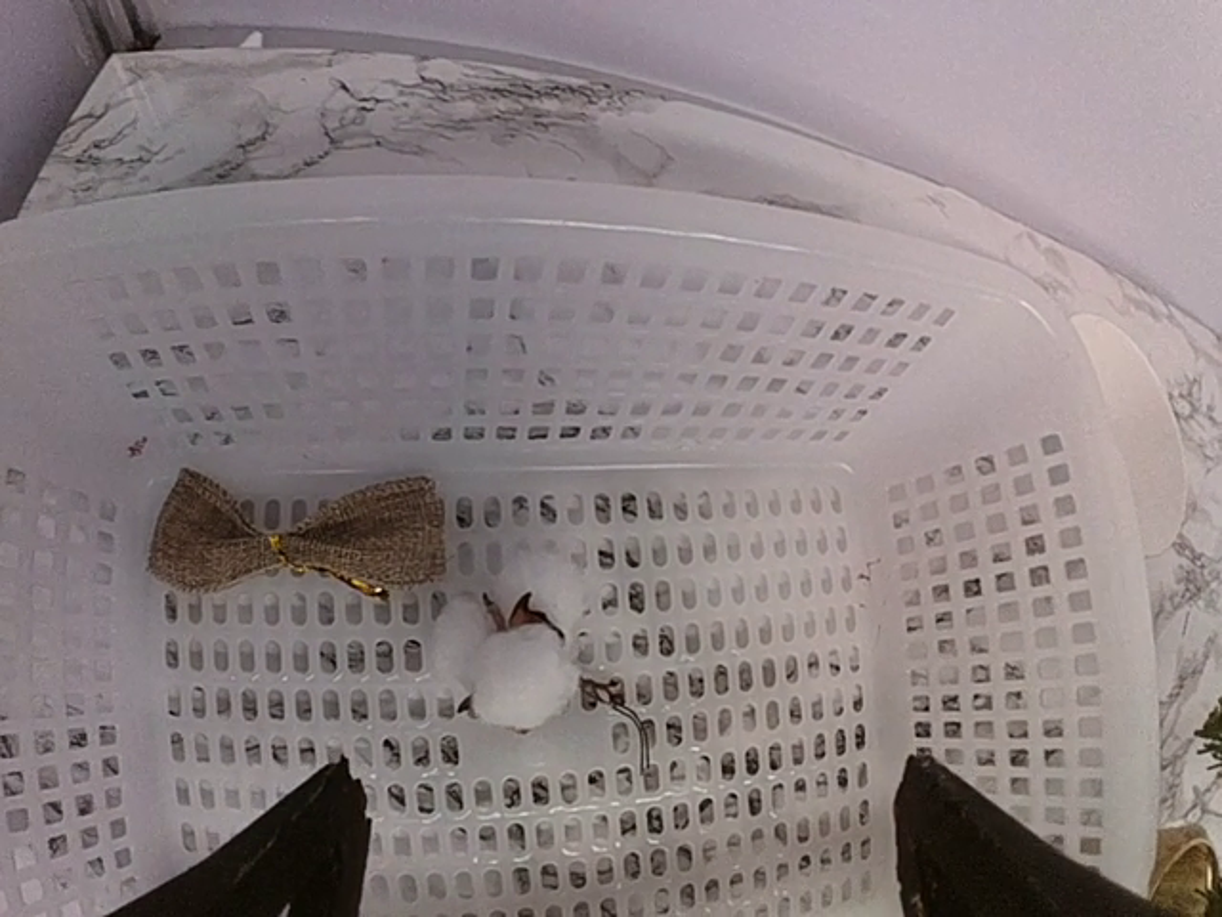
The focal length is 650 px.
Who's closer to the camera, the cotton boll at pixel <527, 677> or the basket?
Pretty sure it's the cotton boll.

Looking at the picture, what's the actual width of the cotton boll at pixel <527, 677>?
It measures about 27 mm.

